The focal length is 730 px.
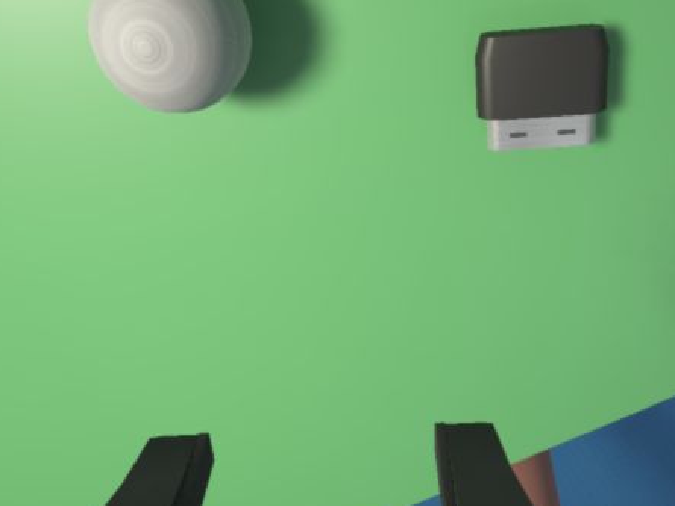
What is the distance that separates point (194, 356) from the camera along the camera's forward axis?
284 mm

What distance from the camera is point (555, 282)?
0.25m

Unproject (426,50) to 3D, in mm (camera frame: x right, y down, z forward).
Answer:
(27, -61, 223)

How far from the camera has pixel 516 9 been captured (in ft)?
0.70

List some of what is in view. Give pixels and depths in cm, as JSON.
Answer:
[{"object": "ball", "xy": [170, 31], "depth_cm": 18.9}, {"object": "plug", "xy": [542, 85], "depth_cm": 21.1}]

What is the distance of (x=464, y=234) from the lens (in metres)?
0.25

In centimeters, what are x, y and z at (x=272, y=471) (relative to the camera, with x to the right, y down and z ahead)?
(-2.7, 9.1, 30.5)

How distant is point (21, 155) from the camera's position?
25.6 cm

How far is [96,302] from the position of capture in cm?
27.8

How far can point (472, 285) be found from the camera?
255 mm

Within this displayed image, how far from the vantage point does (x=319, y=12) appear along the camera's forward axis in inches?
8.77
